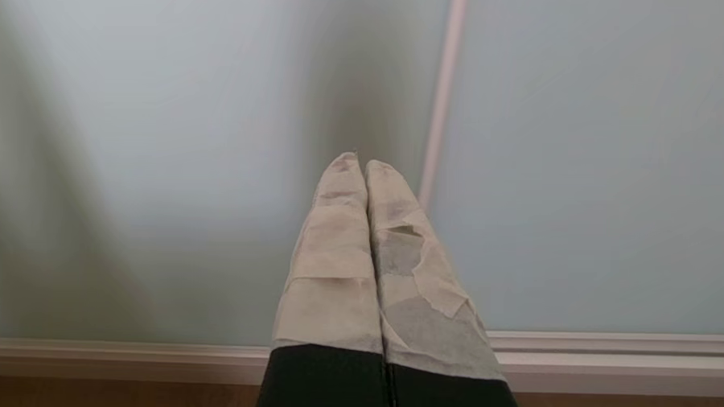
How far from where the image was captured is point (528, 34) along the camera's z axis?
50.5 centimetres

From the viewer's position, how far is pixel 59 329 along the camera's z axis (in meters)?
0.769

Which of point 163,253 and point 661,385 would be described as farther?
point 661,385

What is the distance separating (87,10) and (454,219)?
462mm

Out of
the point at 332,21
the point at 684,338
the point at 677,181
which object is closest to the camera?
the point at 332,21

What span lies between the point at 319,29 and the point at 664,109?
0.365 metres

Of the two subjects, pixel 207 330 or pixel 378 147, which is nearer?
pixel 378 147

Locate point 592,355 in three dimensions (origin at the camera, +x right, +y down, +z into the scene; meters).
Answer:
(0.357, 0.239, 0.843)

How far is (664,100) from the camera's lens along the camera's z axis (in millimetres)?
556

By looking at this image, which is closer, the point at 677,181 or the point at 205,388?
the point at 677,181

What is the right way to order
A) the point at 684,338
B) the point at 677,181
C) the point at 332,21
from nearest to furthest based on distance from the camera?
1. the point at 332,21
2. the point at 677,181
3. the point at 684,338

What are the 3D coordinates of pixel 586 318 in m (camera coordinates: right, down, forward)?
(0.323, 0.167, 0.784)

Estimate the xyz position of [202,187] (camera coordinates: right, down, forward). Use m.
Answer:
(-0.191, -0.019, 0.602)

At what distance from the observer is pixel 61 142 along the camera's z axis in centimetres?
55.2

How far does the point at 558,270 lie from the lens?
71.5cm

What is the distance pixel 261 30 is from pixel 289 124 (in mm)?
105

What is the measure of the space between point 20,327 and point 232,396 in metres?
0.355

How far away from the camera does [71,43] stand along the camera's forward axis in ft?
1.589

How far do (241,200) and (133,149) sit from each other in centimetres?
13.8

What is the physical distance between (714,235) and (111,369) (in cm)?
89.7

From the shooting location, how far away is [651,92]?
1.805 ft

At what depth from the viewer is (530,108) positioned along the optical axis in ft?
1.822

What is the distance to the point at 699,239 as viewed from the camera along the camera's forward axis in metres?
0.685
